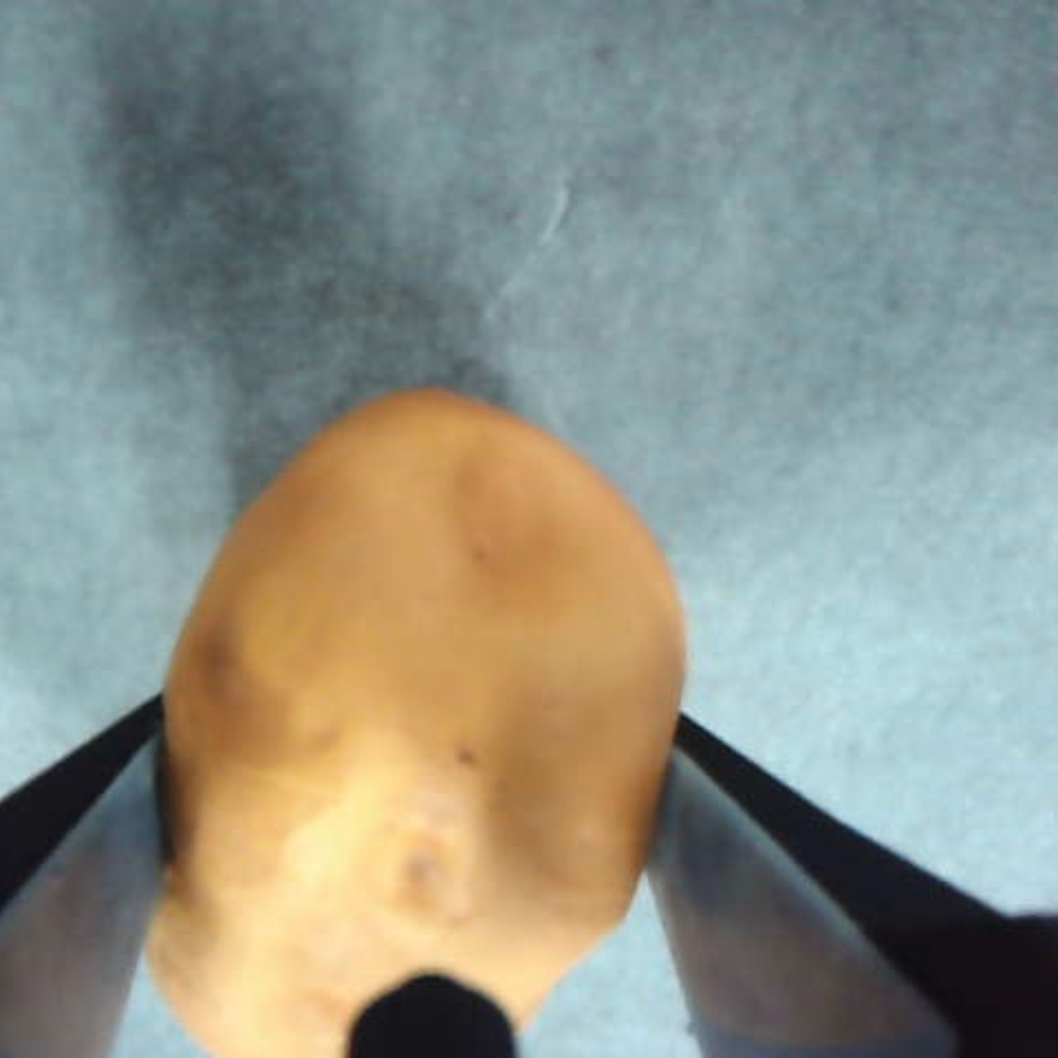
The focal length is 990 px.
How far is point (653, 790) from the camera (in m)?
0.107
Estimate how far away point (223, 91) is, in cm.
12.1
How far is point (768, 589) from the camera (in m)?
0.158
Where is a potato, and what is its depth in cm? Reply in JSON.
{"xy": [428, 666], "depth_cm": 9.5}
